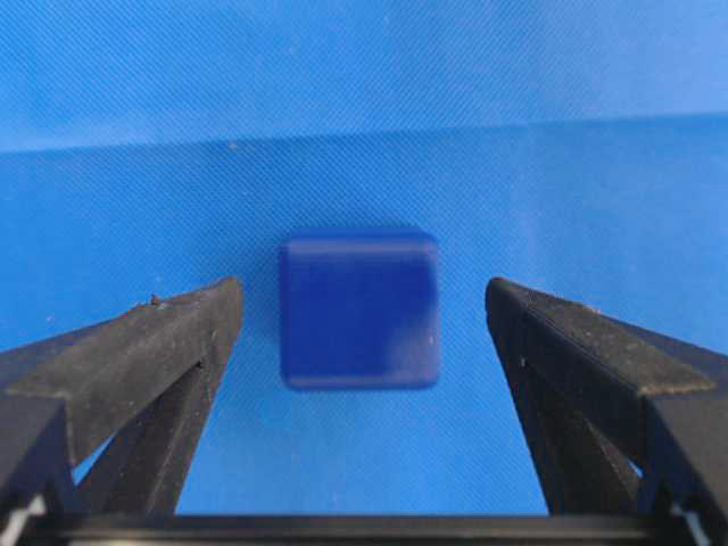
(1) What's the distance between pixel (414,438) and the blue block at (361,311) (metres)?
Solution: 0.065
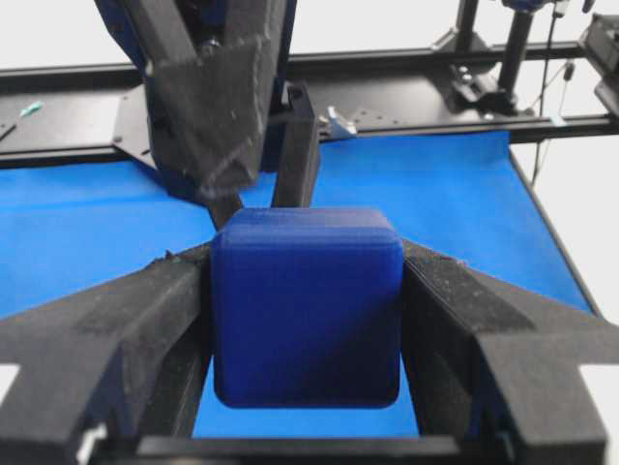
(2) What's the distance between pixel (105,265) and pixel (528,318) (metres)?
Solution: 0.488
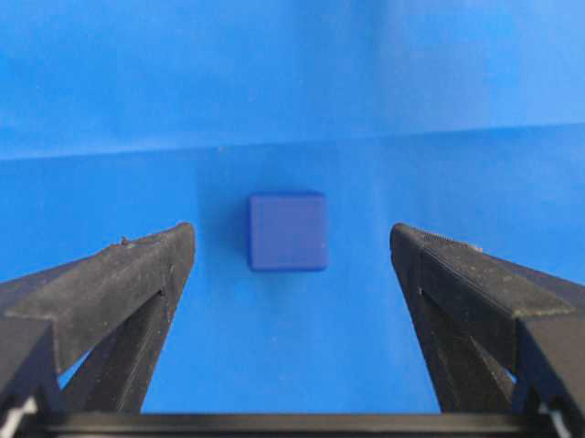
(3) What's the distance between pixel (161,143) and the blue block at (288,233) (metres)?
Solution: 0.093
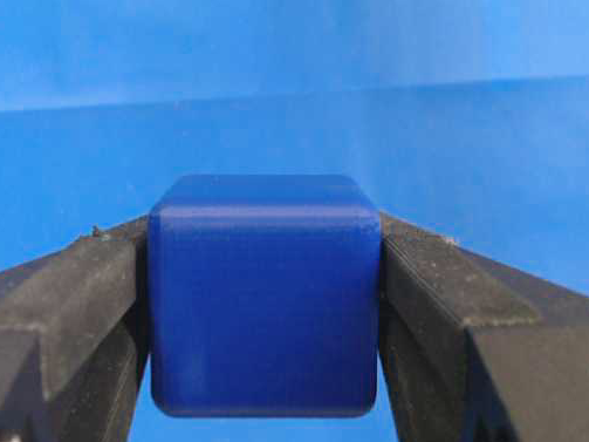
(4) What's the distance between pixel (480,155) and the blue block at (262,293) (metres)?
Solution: 0.261
